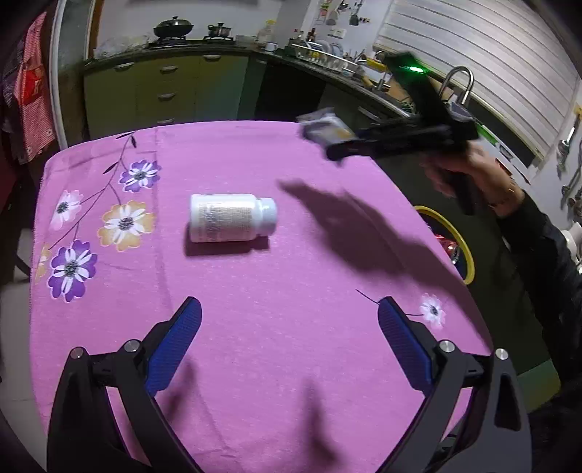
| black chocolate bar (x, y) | not found |
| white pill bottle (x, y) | (x=231, y=217) |
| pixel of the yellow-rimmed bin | (x=457, y=237) |
